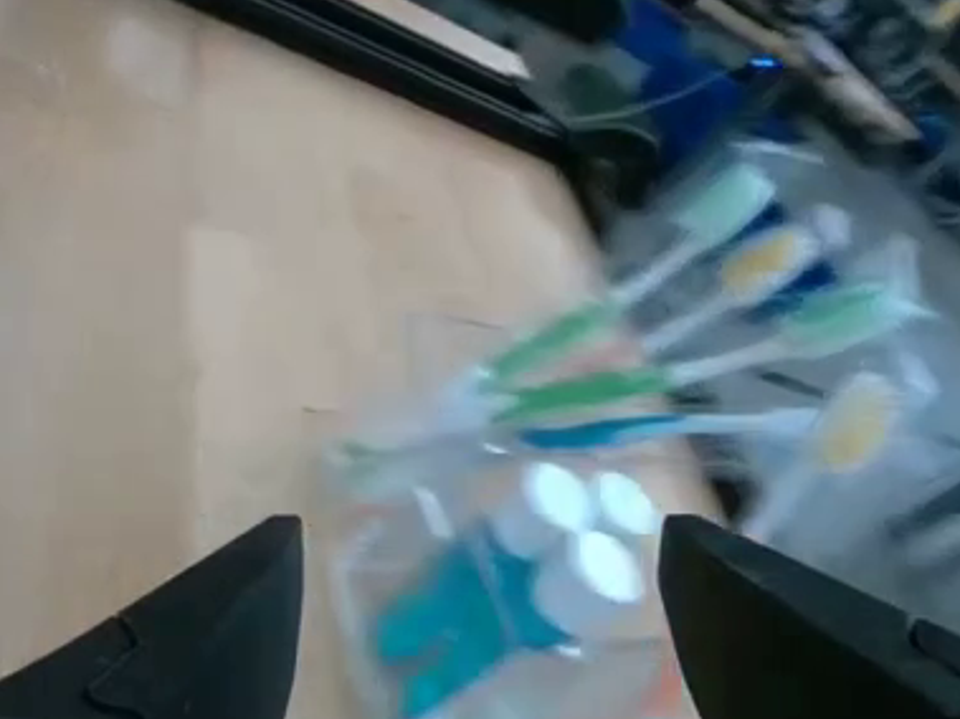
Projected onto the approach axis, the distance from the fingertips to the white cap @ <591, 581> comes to 9.5 cm.
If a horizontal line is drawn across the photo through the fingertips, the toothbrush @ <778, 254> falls above it.
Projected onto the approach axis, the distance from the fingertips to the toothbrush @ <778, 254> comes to 16.0 cm.
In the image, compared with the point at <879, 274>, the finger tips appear lower.
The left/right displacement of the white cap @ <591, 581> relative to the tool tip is 4.1 cm to the right.
